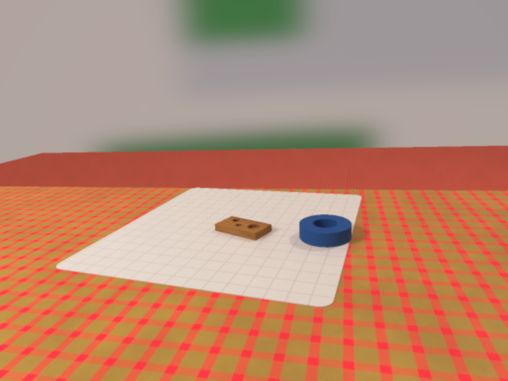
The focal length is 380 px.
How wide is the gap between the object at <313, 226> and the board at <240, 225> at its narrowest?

0.04m.

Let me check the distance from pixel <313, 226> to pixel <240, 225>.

0.11m.

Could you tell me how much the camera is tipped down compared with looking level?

16 degrees.

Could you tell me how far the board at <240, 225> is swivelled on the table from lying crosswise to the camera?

37 degrees.

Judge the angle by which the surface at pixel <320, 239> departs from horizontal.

90 degrees.

